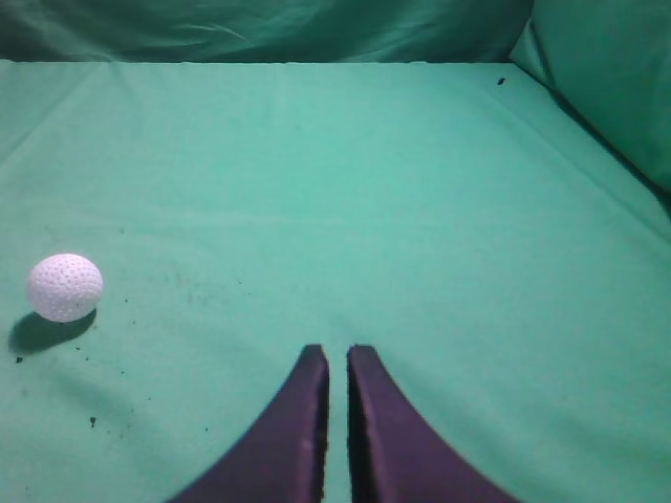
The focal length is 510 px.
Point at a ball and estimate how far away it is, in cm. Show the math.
Position in the image: (64, 286)
Endpoints: (65, 254), (65, 323)
Size in pixels = 323 - 254 = 69 px
Actual size ≈ 4.0 cm
Distance from the camera = focal length · actual size / size in pixels = 510 · 4.0 / 69 = 29.6 cm
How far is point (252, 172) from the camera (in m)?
0.450
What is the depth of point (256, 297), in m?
0.327
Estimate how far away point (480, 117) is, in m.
0.541
